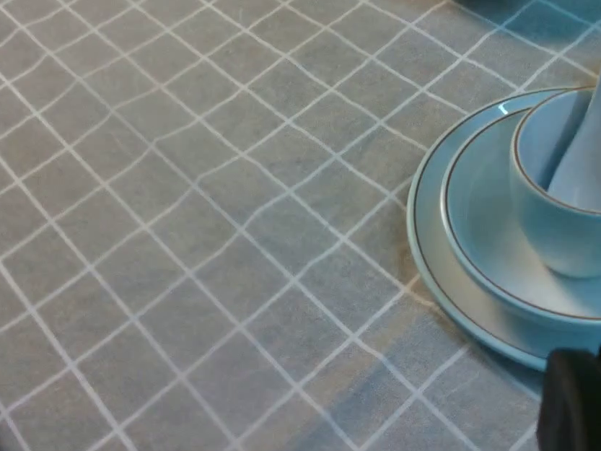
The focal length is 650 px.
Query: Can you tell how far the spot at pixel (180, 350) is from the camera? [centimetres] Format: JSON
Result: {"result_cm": 35.6}
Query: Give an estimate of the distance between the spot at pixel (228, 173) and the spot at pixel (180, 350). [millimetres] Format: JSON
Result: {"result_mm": 119}
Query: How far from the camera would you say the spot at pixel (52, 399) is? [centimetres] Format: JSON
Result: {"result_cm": 35.3}
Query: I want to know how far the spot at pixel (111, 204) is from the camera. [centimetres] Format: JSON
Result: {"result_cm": 42.2}
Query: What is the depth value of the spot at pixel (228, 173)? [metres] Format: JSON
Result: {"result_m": 0.419}
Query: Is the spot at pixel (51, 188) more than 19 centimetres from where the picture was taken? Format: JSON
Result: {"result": true}
